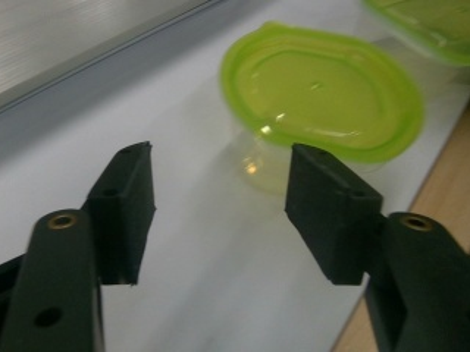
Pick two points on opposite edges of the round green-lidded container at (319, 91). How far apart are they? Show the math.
Physical span: about 10.3 cm
Opposite edges: (222, 70), (421, 114)
Span in the image = sqrt((421 - 222)^2 + (114 - 70)^2) = 204 px
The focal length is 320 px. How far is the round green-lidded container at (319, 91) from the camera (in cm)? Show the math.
Depth = focal length * physical span / span in the image = 320 * 10.3 / 204 = 16.2 cm
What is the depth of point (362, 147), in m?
0.15
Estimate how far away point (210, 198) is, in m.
0.20
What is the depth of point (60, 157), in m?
0.21
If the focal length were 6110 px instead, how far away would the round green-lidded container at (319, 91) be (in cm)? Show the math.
Depth = focal length * physical span / span in the image = 6110 * 10.3 / 204 = 308.5 cm
